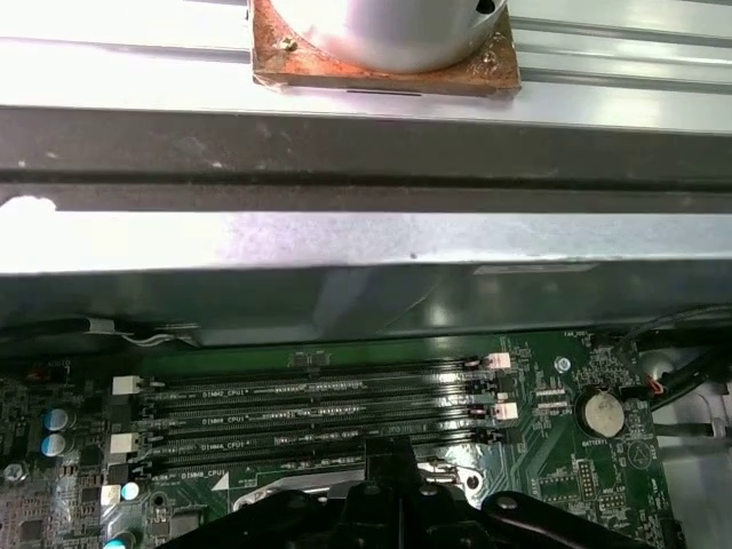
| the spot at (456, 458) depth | 19.4 centimetres |
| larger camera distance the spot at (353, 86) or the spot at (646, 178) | the spot at (353, 86) |
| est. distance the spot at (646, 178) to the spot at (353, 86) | 22.1 centimetres |
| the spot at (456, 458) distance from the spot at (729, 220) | 15.6 centimetres |
